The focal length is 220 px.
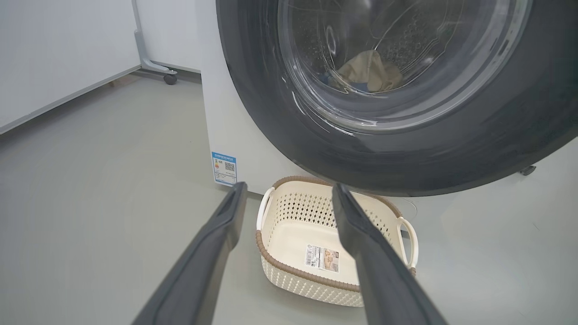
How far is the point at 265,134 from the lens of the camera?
0.45 m

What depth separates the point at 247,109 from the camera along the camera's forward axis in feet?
1.42

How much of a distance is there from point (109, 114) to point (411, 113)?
1041 millimetres

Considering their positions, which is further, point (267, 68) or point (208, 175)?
point (208, 175)

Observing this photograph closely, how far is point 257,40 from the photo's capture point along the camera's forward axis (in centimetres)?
35.4

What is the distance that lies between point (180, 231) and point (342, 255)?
1.280 ft

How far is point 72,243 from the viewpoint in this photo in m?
0.47

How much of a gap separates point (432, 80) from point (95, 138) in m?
0.98

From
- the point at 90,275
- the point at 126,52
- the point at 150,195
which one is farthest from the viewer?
the point at 126,52

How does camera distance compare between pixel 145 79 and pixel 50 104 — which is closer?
pixel 50 104

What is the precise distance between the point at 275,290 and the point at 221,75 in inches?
17.43

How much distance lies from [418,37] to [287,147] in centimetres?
29.2

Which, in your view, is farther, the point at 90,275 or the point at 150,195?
the point at 150,195

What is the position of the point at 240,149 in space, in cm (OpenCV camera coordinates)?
(-11.5, -1.6, 51.9)

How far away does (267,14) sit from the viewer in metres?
0.34

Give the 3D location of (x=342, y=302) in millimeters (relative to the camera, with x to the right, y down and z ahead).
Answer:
(97, 266, 395)

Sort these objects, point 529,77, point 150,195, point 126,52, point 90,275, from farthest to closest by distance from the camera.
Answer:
point 126,52 > point 150,195 > point 90,275 > point 529,77

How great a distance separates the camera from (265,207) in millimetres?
437

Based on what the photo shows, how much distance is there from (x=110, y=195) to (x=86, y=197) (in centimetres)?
6.1

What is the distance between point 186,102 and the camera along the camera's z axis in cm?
97.7

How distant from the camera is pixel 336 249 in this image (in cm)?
52.8

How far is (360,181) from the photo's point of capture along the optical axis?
1.402 ft

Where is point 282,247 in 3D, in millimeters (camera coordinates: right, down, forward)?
(-15, 216, 522)
